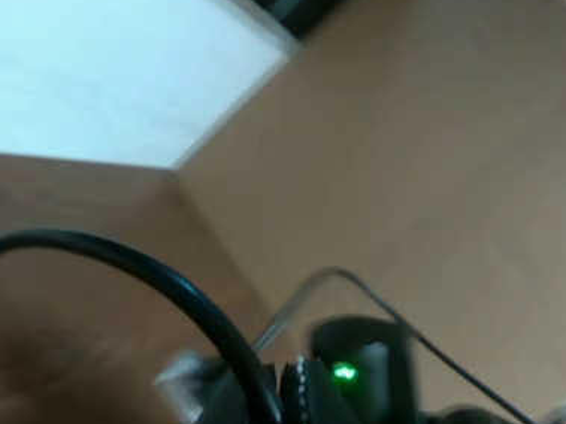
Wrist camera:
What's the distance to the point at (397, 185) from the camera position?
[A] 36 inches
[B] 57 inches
[A] 36 inches

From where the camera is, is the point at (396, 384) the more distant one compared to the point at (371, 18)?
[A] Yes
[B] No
[B] No

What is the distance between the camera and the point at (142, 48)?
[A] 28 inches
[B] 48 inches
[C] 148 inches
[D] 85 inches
[A] 28 inches

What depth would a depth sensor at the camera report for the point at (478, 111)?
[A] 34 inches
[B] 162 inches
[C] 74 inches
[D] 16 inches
[A] 34 inches

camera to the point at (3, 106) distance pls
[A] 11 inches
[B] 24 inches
[B] 24 inches

